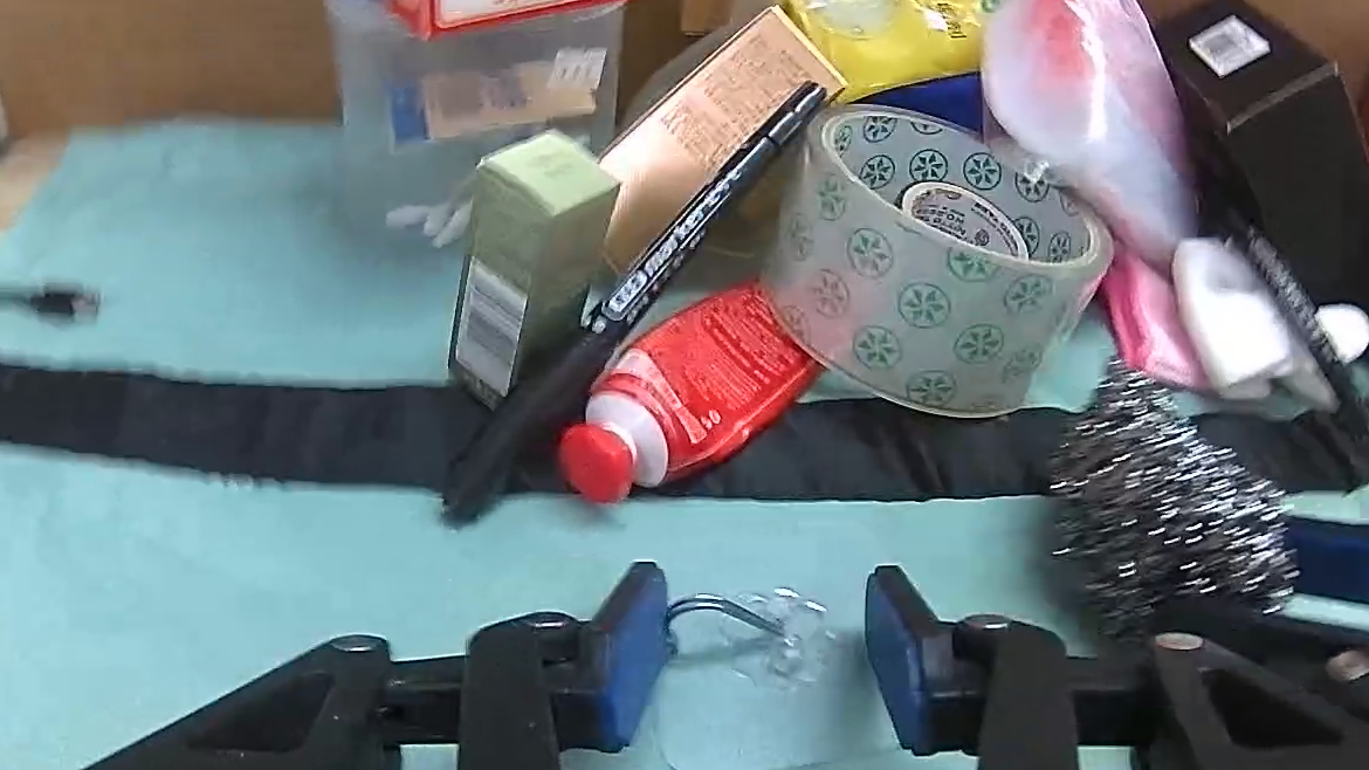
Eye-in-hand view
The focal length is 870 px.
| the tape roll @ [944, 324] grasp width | 8 centimetres |
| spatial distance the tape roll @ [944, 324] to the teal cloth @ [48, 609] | 22 centimetres |
